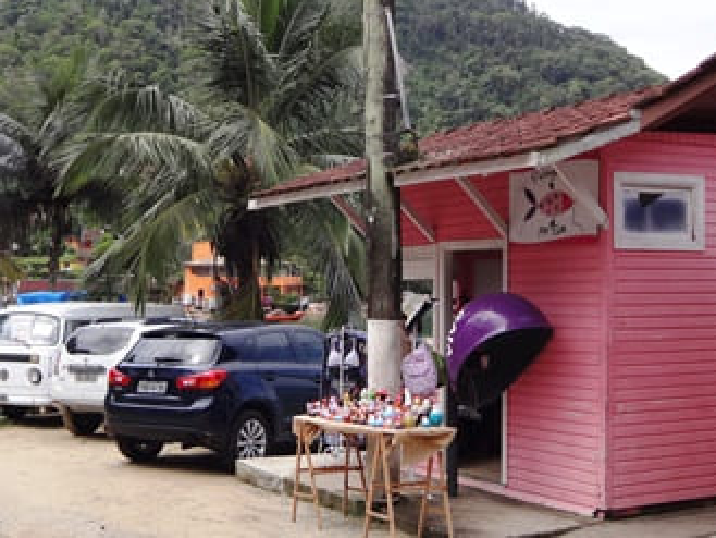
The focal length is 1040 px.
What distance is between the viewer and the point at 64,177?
17.1m

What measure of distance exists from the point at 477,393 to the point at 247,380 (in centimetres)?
326

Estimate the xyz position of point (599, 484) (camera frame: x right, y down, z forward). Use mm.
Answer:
(1931, 1739, 8603)

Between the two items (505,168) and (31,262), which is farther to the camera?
(31,262)

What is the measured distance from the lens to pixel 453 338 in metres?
9.17

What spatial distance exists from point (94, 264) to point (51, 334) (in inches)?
123

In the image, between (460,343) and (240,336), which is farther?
(240,336)

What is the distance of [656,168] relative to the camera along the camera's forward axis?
891 centimetres

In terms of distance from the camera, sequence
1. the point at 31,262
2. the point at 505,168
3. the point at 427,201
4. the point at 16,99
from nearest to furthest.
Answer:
the point at 505,168 → the point at 427,201 → the point at 16,99 → the point at 31,262

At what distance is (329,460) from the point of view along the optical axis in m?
10.7

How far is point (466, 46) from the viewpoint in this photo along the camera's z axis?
41475mm

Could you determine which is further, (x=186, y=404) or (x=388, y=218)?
(x=186, y=404)

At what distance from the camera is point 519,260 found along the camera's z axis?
9.54 meters

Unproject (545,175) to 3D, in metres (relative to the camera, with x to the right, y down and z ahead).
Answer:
(1.56, -0.78, 9.03)

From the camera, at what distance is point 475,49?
4148cm

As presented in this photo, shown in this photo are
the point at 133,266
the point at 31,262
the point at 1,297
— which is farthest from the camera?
the point at 31,262

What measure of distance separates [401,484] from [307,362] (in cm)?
401

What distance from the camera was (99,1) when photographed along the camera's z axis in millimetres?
60673

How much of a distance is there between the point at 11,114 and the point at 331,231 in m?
14.0

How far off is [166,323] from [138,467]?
218 cm

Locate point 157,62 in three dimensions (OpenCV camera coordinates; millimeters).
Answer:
(-7289, -7533, 37628)

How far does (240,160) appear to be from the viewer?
660 inches

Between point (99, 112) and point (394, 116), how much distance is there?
939 cm
